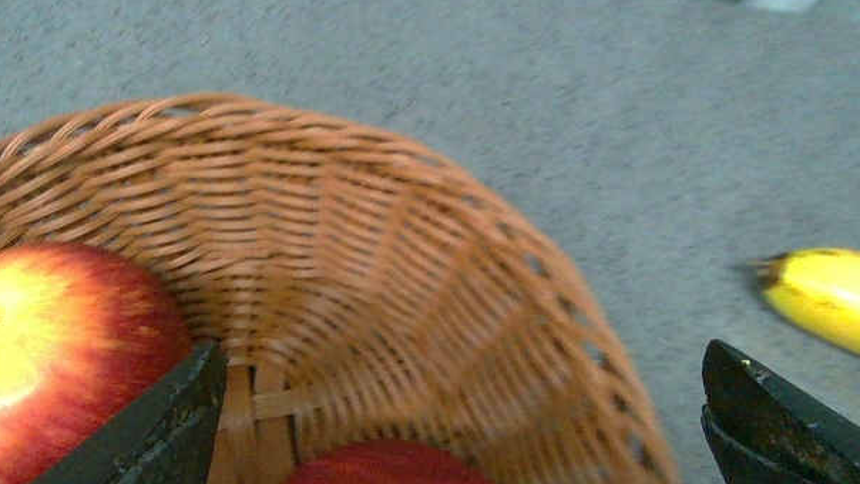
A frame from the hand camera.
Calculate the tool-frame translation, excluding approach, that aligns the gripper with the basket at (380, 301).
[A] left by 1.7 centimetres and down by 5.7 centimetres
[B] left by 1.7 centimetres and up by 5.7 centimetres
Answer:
A
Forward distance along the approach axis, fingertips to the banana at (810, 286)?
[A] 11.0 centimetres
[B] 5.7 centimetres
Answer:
A
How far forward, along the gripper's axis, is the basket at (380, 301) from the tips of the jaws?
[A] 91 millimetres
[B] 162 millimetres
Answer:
A
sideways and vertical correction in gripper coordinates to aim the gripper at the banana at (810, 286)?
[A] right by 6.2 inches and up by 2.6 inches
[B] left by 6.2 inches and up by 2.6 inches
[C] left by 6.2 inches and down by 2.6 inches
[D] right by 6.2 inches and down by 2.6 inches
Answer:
D
